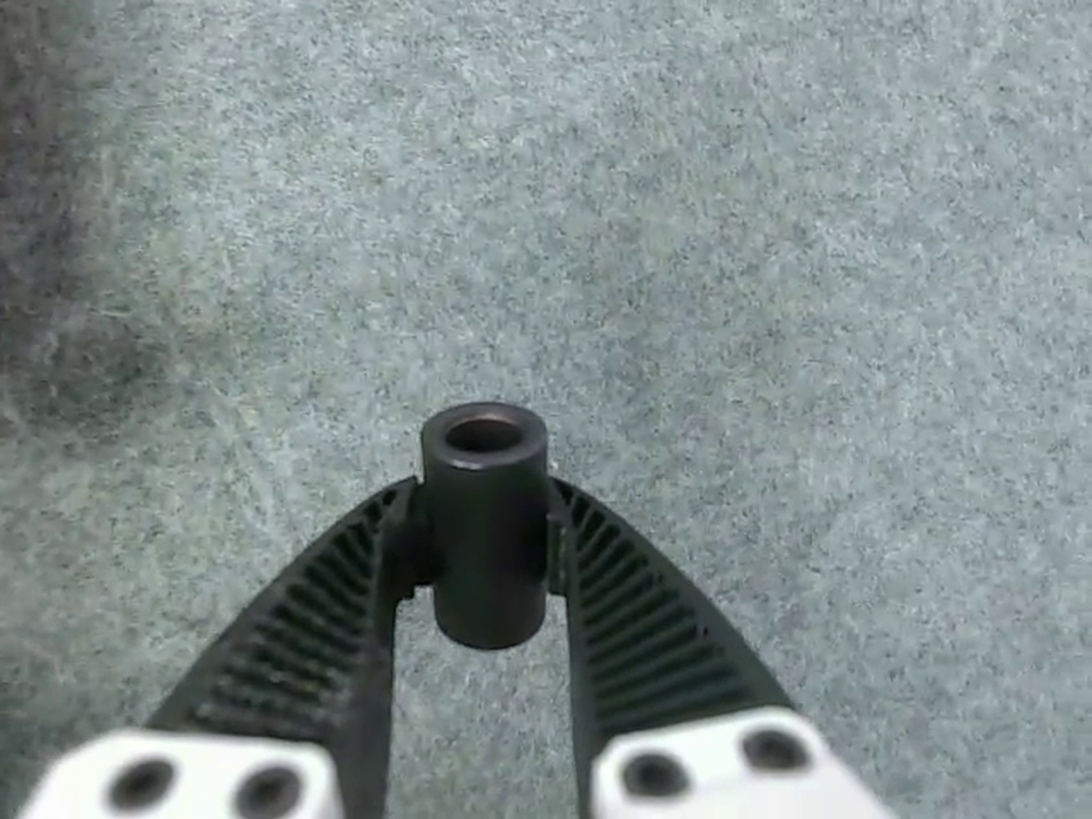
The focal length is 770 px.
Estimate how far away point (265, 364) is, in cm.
25.1
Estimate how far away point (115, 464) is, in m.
0.24
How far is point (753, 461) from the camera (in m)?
0.28
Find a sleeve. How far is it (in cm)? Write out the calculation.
Location: (485, 563)
Endpoints: (487, 401), (487, 649)
Size in the image = 649 − 401 = 248 px
True size ≈ 4.3 cm
Distance from the camera = focal length × true size / size in the image = 770 × 4.3 / 248 = 13.4 cm
